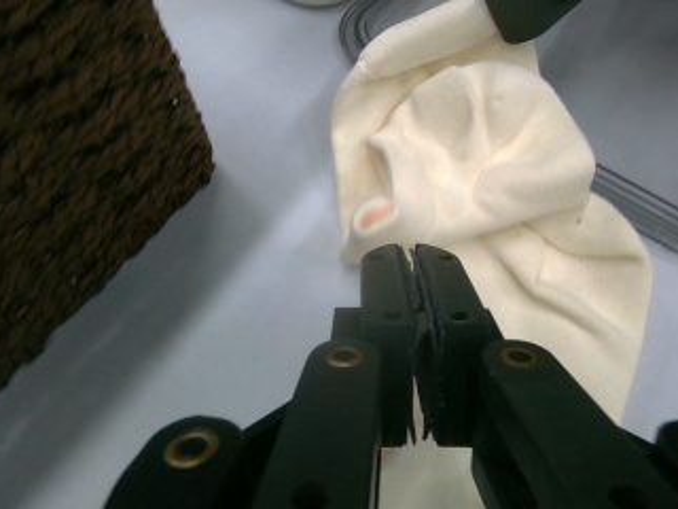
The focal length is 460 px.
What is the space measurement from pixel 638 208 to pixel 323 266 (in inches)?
4.63

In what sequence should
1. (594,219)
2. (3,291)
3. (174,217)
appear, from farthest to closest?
(174,217)
(594,219)
(3,291)

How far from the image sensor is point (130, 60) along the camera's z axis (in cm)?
11.5

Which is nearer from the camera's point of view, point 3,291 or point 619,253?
point 3,291

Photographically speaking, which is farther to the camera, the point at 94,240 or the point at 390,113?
the point at 390,113

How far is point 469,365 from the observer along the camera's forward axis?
0.073 metres

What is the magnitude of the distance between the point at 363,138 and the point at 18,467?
14.3cm

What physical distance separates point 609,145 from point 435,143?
0.079 metres

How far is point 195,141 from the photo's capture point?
15.1cm

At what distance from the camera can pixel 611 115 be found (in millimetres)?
182

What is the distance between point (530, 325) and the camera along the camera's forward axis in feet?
0.488

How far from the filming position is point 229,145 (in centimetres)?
17.8

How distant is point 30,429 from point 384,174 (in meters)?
0.130

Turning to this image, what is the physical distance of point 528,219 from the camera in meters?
0.146

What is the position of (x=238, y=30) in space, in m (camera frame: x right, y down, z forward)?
(-0.044, -0.099, 0.204)

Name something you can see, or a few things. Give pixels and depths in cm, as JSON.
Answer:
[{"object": "sock", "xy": [486, 160], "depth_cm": 14.7}]

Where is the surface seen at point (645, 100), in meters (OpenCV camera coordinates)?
(0.129, -0.065, 0.186)

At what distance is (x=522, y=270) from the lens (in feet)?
0.495
